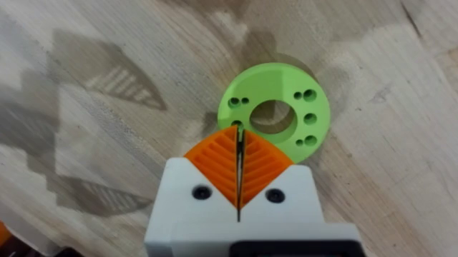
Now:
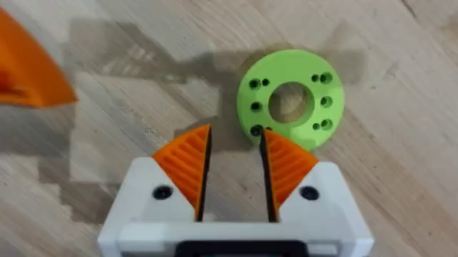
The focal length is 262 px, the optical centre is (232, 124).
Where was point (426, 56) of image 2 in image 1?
[423, 81]
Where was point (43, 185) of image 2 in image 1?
[33, 172]
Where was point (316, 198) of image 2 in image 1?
on the gripper
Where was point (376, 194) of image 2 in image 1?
[346, 207]
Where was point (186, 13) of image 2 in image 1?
[163, 17]
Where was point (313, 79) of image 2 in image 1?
[296, 96]
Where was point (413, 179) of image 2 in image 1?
[387, 198]
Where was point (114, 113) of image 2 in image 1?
[94, 112]
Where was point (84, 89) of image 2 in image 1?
[64, 87]
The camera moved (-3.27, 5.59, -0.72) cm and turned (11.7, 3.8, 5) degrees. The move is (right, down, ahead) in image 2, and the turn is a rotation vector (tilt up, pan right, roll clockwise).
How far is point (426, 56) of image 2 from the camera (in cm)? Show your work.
Match in image 1: (423, 81)
Lens distortion: small
With the camera's turn undone = (423, 81) rotated by (-11.7, -3.8, -5) degrees = (393, 121)
Shift in y = 121 - 56 = 65 px
Pixels from centre = 121 - 124 = -3 px
Depth = (focal length · move down - pixels from centre · move ahead) / shift = (262 · 5.59 - (-3) · (-0.72)) / 65 = (1464.58 - 2.16) / 65 = 1462.42 / 65 = 22.5 cm
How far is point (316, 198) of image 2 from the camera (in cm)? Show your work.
Match in image 1: it moves with the camera, so can't triangulate
Estimated depth ≈ 13.5 cm
